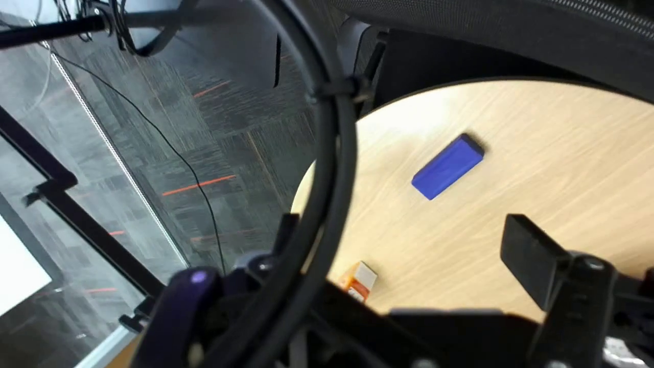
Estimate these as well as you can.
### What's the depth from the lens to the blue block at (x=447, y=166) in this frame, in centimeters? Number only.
63.1

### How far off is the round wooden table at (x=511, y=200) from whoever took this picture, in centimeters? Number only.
64.3

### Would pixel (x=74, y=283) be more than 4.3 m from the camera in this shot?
No

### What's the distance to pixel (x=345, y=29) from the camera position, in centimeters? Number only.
69.7

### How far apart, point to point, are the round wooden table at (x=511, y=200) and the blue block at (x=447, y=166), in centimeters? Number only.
12.6

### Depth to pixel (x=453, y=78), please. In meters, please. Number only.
0.822

